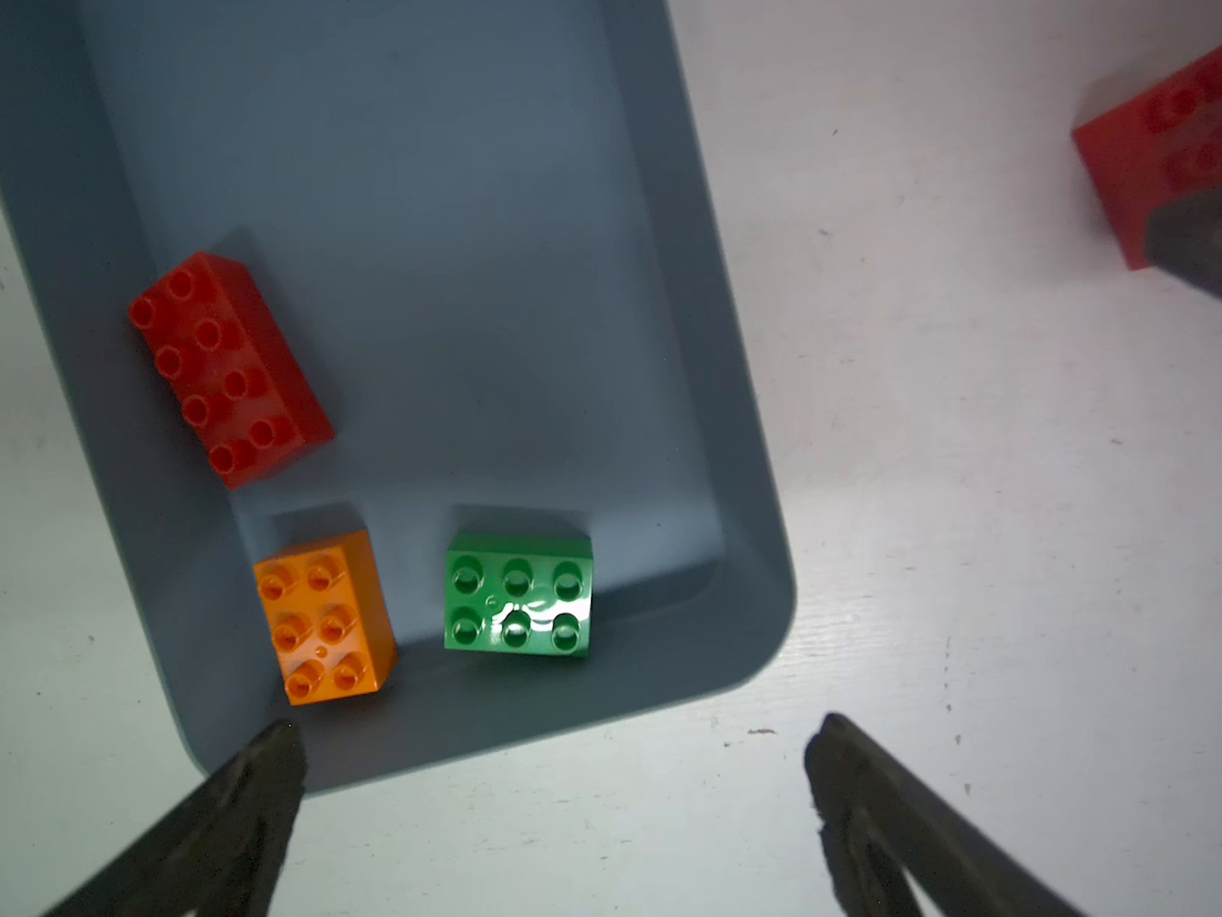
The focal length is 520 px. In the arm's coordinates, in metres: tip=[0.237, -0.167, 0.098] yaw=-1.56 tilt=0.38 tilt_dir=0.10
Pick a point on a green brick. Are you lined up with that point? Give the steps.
Green brick: at (520, 584)
Going straight down, the gripper lands at: (569, 601)
Gap right in the image ≈ -0.016 m
Gap up in the image ≈ 0.004 m
Image right, in the arm's axes = (cos(yaw), sin(yaw)) = (cos(-1.56), sin(-1.56)) = (0.011, -1.000)
Image up, in the arm's axes = (-sin(yaw), cos(yaw)) = (1.000, 0.011)
Move = gap right × image right + gap up × image up = -0.016 × (0.011, -1.000) + 0.004 × (1.000, 0.011) = (0.004, 0.016) m
Goal = tip + move = (0.237, -0.167) + (0.004, 0.016) = (0.241, -0.151) m
Distance to move = √(0.004² + 0.016²) = 0.016 m
Lined up (within 0.02 m)? 0.016 < 0.02, so yes
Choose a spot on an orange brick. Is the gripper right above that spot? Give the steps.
Orange brick: at (321, 597)
Going straight down, the gripper lands at: (569, 601)
Gap right in the image ≈ -0.082 m
Gap up in the image ≈ 0.000 m
Image right, in the arm's axes = (cos(yaw), sin(yaw)) = (cos(-1.56), sin(-1.56)) = (0.011, -1.000)
Image up, in the arm's axes = (-sin(yaw), cos(yaw)) = (1.000, 0.011)
Move = gap right × image right + gap up × image up = -0.082 × (0.011, -1.000) + 0.000 × (1.000, 0.011) = (-0.001, 0.082) m
Goal = tip + move = (0.237, -0.167) + (-0.001, 0.082) = (0.236, -0.085) m
Distance to move = √((-0.001)² + 0.082²) = 0.082 m
Lined up (within 0.02 m)? 0.082 ≥ 0.02, so no
